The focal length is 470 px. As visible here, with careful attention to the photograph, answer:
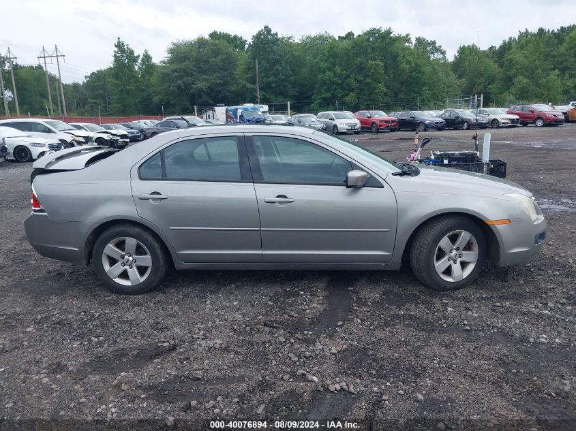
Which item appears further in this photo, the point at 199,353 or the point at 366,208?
the point at 366,208

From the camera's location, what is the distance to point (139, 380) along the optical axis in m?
3.24

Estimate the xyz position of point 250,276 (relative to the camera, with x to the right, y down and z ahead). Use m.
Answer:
(-0.40, 0.66, 5.06)

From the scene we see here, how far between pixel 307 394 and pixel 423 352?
3.27 feet

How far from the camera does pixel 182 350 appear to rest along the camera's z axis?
11.9 ft

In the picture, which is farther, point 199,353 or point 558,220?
point 558,220

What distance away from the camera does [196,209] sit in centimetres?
443

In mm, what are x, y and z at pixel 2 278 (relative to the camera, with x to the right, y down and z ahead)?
(-3203, 703, 5297)

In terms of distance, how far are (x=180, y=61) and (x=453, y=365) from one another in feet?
245

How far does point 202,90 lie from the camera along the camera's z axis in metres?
69.9

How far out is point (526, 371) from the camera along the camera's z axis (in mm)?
3188

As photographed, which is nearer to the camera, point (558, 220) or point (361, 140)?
point (558, 220)

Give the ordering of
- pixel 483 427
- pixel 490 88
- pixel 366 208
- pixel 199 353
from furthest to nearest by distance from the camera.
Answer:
pixel 490 88 → pixel 366 208 → pixel 199 353 → pixel 483 427

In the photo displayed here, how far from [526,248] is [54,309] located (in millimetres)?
4471

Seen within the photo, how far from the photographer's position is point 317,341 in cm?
367

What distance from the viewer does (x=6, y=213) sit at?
8945 millimetres

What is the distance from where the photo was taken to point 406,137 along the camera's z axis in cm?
2617

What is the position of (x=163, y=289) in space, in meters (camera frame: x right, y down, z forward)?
(-1.27, 0.75, 4.81)

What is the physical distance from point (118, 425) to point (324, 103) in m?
62.3

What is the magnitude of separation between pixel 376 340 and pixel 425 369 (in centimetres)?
49

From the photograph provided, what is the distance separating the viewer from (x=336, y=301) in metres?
4.36

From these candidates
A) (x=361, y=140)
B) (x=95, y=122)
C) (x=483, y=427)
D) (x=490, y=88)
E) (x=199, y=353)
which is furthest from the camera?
(x=490, y=88)

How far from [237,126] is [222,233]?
1.11 meters
